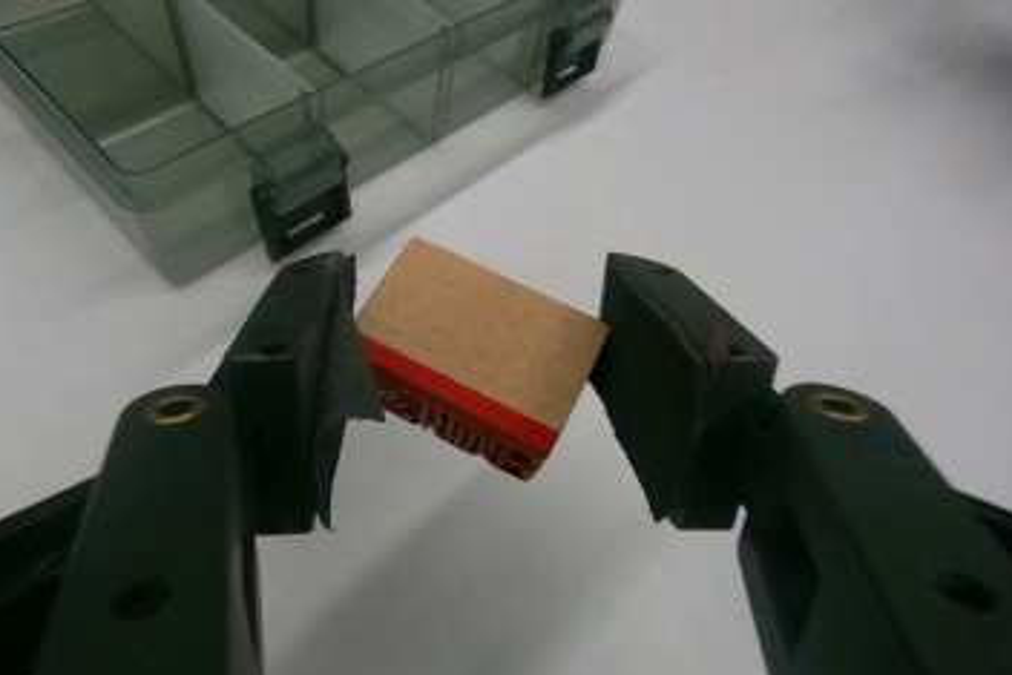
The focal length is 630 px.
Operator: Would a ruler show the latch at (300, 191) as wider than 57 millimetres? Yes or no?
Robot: no
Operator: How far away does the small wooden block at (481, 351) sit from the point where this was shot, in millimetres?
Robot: 99 millimetres
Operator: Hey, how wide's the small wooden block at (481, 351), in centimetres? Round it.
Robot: 4 centimetres
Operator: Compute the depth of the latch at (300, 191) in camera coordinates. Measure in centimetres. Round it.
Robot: 16 centimetres
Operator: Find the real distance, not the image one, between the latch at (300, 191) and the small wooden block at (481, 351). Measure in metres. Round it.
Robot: 0.08 metres
